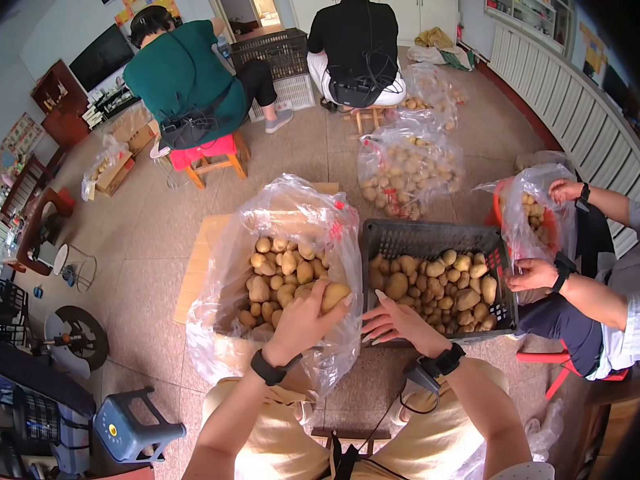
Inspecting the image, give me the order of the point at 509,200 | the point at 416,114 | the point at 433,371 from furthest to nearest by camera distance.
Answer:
the point at 416,114
the point at 509,200
the point at 433,371

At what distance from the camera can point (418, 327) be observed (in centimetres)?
33.8

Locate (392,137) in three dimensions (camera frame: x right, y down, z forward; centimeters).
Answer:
(35.9, -50.1, 109.6)

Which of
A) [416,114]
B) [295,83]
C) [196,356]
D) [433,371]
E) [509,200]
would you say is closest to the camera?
[433,371]

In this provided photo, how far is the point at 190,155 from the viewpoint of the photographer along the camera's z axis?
1.018 meters

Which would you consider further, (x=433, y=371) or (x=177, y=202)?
(x=177, y=202)

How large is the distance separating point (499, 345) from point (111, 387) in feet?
5.732

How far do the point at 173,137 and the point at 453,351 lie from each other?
111.1 cm

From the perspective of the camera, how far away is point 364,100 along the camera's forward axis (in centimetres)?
97.3

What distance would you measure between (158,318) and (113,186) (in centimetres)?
124.2

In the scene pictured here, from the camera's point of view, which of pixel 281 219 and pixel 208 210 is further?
pixel 208 210

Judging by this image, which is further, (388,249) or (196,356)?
(388,249)

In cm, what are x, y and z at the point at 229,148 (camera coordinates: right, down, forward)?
(-40.3, -42.0, 101.3)

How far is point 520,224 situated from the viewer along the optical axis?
1.935 feet

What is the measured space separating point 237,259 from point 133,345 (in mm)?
784

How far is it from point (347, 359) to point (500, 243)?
0.609 metres

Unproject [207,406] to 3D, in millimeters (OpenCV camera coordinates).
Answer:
(-190, 291, 325)

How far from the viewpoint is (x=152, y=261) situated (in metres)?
1.058

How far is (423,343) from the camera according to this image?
1.070 feet

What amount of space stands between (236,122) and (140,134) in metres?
1.311

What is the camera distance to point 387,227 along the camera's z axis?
28.25 inches

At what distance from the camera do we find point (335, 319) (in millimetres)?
343

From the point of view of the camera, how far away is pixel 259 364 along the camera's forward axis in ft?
0.978
